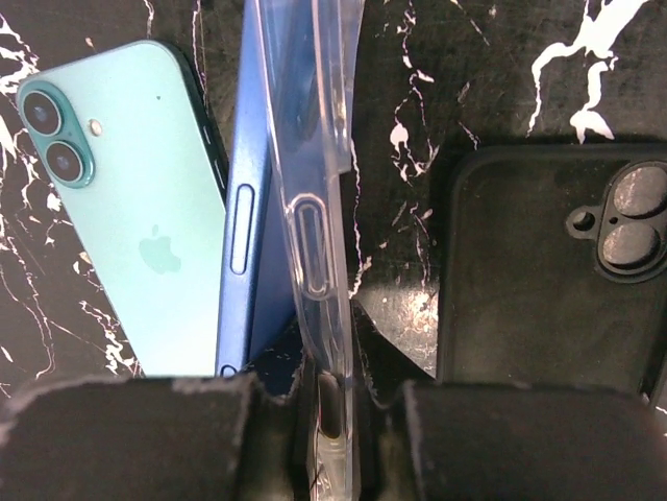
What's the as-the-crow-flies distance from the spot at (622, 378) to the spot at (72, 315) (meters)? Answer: 0.242
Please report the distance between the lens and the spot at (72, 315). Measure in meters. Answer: 0.198
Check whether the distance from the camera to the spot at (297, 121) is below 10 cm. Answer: yes
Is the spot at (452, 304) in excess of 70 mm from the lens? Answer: yes
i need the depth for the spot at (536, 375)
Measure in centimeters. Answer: 15.7
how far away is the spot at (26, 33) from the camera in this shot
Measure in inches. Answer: 5.7
